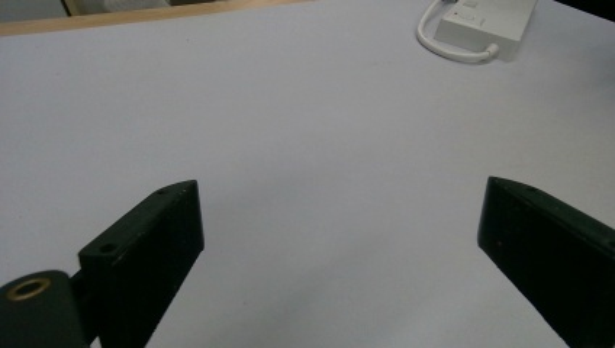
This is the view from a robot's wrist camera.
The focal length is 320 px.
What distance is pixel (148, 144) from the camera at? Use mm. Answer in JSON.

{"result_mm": 215}

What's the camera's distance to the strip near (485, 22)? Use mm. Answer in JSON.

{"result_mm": 352}

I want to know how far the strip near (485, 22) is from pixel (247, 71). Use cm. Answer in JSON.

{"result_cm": 27.4}

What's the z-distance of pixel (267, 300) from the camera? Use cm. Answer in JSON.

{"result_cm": 14.9}

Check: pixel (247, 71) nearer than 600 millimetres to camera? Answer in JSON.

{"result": true}

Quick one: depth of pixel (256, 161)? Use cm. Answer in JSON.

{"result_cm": 21.1}

